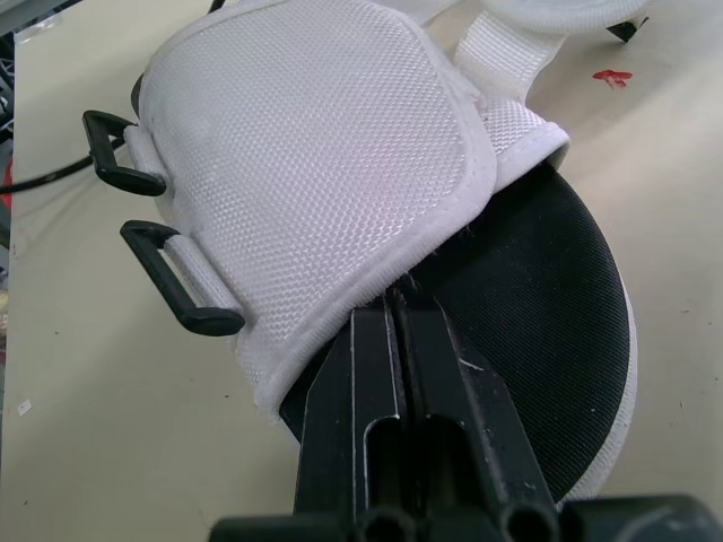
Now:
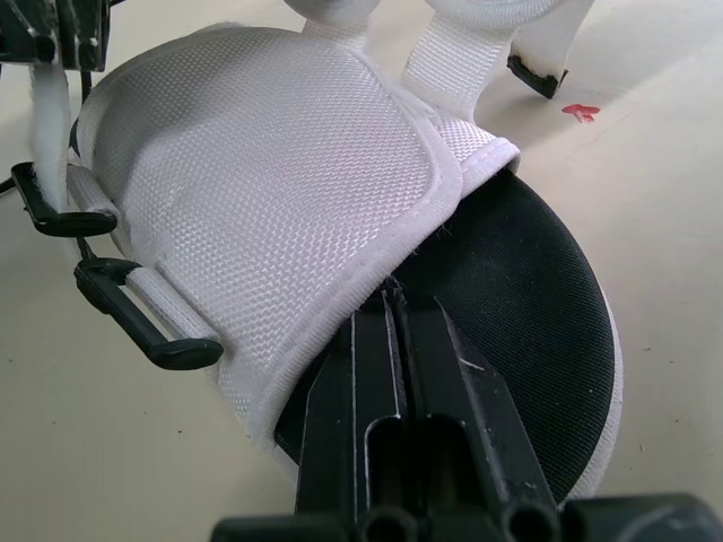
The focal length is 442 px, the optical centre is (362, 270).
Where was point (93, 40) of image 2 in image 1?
moved
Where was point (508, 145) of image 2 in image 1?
[557, 131]
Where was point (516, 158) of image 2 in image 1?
[563, 147]
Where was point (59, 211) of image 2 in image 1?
moved
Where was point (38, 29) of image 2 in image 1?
moved
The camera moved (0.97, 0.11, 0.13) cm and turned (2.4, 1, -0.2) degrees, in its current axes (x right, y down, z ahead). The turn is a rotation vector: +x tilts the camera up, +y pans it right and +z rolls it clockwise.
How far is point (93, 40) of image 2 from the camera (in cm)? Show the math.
Same point in image 1: it moved, so can't triangulate
Depth by eye ≈ 8.5 cm
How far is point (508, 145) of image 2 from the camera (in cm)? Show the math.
Same point in image 1: (557, 131)
Lens distortion: small
With the camera's turn undone = (557, 131) rotated by (-2.4, -1, 0.2) degrees = (546, 153)
Shift in x = 546 - 508 = 38 px
Pixels from centre = 546 - 362 = 184 px
Depth = (focal length · move right - pixels from centre · move ahead) / shift = (442 · 0.97 - 184 · 0.13) / 38 = (428.74 - 23.92) / 38 = 404.82 / 38 = 10.7 cm
